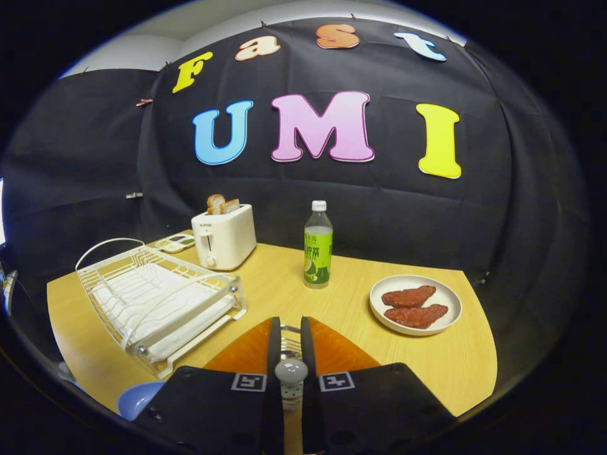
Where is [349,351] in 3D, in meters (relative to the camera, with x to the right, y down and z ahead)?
(0.025, 0.074, 0.088)

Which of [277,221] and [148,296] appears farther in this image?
[277,221]

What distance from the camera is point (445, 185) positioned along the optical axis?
0.54 m

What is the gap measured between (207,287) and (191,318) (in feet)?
0.64

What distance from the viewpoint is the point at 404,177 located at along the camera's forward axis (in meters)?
0.56

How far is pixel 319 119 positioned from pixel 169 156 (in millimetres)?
717

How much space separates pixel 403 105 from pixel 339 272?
623 millimetres

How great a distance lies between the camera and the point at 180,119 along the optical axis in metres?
0.71

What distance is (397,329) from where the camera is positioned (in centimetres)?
26.5

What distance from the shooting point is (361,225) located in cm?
64.2

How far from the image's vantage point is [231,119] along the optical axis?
0.65 metres

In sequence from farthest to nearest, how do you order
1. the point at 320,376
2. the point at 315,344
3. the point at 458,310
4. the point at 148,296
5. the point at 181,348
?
the point at 148,296 > the point at 458,310 > the point at 181,348 > the point at 315,344 > the point at 320,376

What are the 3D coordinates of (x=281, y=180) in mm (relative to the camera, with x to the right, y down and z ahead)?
(-73, -181, 672)

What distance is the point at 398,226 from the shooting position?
611 mm

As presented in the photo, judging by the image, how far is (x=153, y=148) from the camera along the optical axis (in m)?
0.79

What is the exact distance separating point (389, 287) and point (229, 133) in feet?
2.50

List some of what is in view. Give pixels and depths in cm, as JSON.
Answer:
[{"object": "spoon handle", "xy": [291, 371], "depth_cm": 6.8}, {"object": "square black-and-white marker", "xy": [249, 382], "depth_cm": 5.6}]

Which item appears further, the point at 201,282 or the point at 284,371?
the point at 201,282
